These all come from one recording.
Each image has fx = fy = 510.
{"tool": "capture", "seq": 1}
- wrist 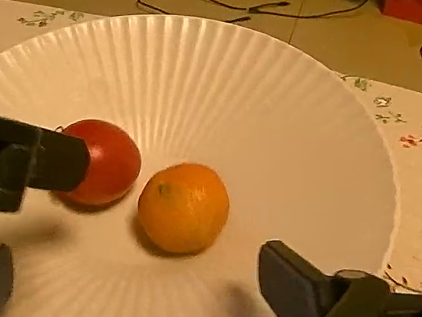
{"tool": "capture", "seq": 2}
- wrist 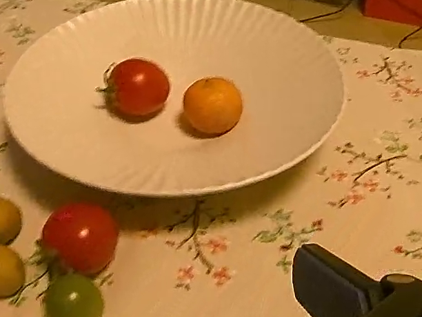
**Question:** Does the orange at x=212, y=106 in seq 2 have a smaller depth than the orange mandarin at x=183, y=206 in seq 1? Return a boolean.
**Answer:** false

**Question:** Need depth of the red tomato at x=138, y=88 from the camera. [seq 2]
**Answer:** approximately 32.4 centimeters

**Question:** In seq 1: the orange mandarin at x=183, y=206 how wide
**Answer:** approximately 3.8 centimeters

